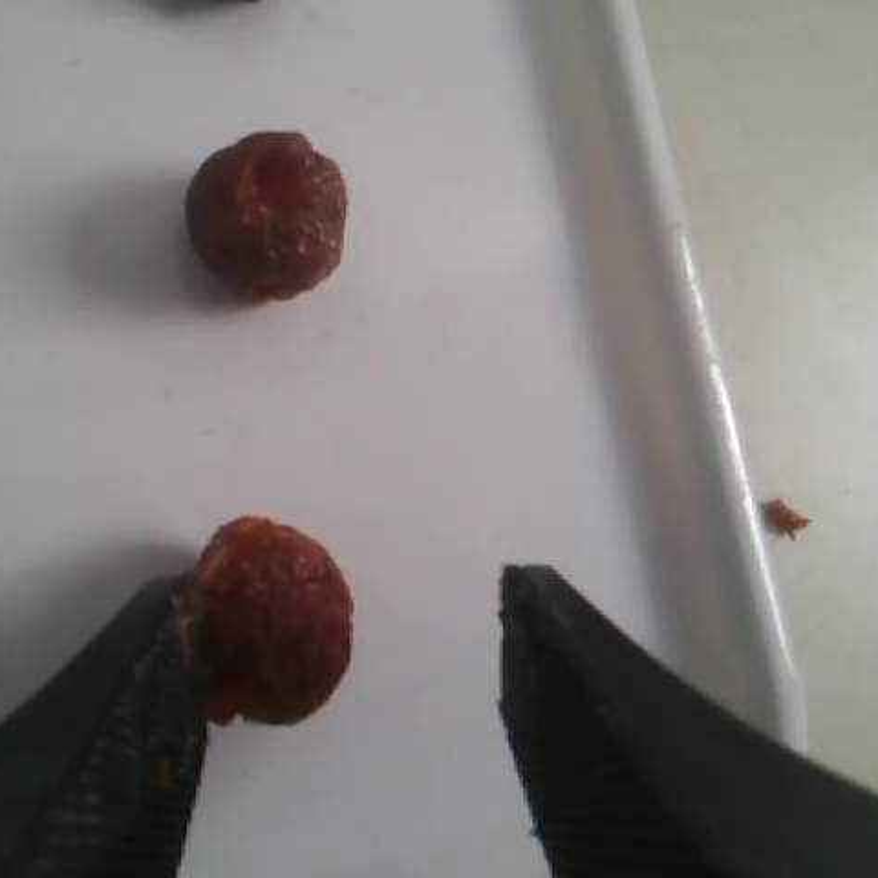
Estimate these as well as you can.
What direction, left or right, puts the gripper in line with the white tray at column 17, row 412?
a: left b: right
a
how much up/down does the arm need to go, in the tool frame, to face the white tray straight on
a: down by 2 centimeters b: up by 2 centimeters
b
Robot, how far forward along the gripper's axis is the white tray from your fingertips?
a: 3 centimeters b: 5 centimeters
a
